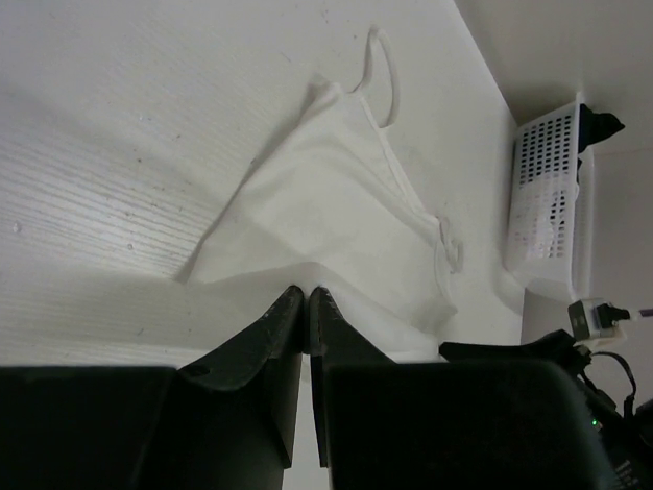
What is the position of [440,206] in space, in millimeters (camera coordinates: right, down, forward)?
(140, -47, 501)

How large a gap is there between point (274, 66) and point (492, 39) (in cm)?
47.5

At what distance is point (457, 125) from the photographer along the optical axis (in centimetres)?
54.4

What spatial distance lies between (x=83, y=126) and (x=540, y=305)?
86.4 cm

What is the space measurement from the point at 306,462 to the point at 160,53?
298mm

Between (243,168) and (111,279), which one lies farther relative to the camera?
(243,168)

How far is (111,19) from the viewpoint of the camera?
20.1 centimetres

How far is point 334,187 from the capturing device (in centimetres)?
33.9

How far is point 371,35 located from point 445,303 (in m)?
0.32

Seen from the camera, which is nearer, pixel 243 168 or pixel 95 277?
pixel 95 277

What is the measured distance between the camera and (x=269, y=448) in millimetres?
81

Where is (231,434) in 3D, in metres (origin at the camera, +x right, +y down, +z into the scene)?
(-0.013, 0.025, 0.053)

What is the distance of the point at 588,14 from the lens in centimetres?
55.0

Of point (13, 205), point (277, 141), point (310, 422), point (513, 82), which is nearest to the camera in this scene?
point (13, 205)

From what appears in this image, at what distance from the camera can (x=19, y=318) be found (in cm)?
17.1

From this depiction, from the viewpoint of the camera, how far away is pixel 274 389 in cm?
8.7

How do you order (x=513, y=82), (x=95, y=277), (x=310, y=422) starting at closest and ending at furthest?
1. (x=95, y=277)
2. (x=310, y=422)
3. (x=513, y=82)

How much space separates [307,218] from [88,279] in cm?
16.1

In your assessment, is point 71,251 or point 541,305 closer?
point 71,251

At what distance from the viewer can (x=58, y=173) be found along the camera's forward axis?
0.18 m

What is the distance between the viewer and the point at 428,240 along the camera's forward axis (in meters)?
0.47

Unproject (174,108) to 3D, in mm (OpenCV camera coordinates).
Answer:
(-86, -77, 228)

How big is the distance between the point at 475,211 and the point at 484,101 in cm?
17.6
